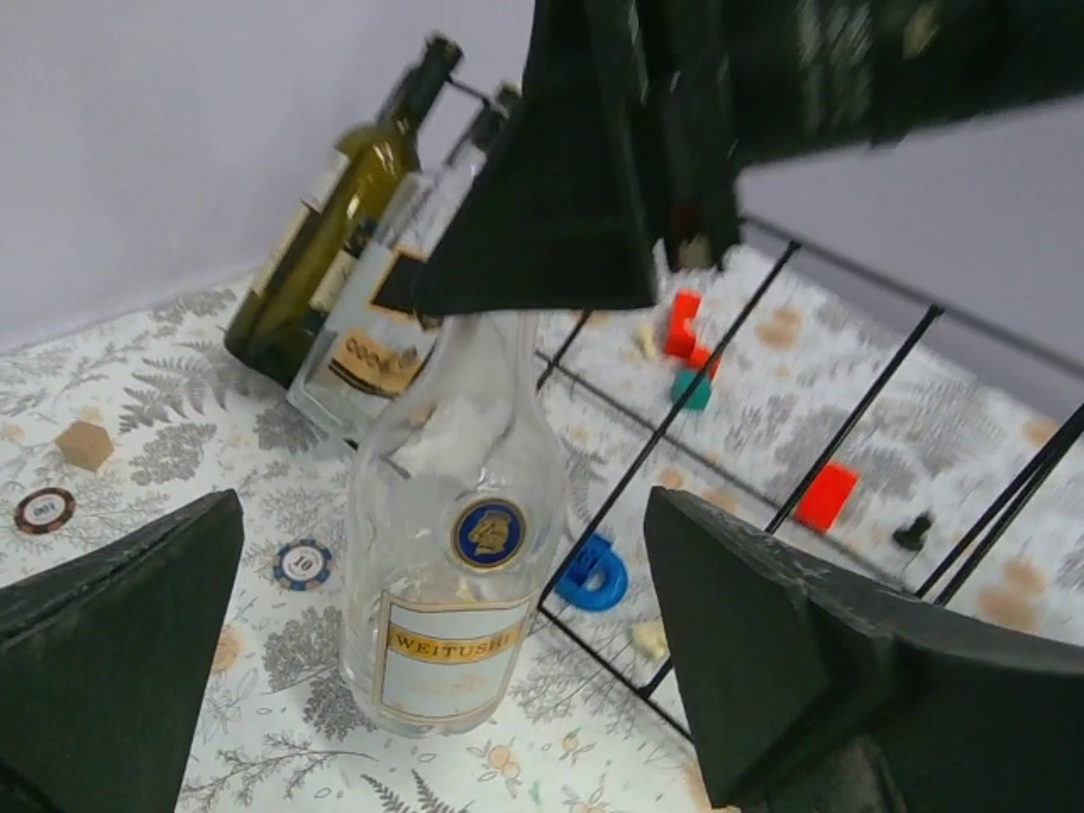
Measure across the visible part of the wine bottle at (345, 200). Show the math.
True size ≈ 5.2 cm
Opposite edges: (316, 183), (376, 219)
Size in the image = √((376 − 316)² + (219 − 183)²) = 70 px
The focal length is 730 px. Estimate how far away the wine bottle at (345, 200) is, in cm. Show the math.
Depth = focal length × true size ÷ size in the image = 730 × 5.2 ÷ 70 = 54.2 cm
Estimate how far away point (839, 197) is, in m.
0.738
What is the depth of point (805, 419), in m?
0.627
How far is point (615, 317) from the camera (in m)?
0.711
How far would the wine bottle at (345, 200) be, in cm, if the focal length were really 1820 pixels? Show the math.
Depth = focal length × true size ÷ size in the image = 1820 × 5.2 ÷ 70 = 135.2 cm
